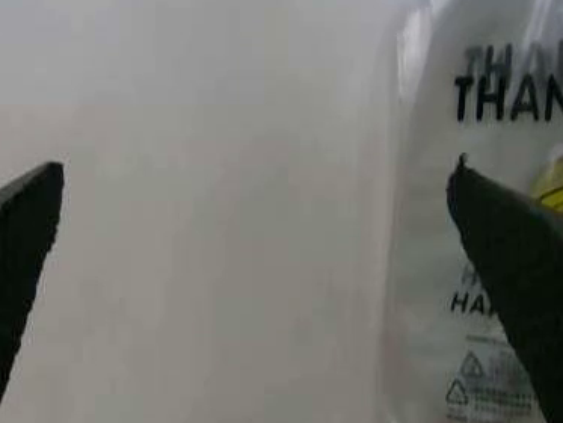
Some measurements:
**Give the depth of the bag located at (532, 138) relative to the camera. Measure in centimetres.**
About 45 cm

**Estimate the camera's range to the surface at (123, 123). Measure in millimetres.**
About 466 mm

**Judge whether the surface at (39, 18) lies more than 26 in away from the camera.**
Nope

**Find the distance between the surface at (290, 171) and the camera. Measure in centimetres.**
About 48 cm

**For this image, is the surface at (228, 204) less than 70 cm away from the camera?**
Yep

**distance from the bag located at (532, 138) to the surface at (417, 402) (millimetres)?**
About 203 mm

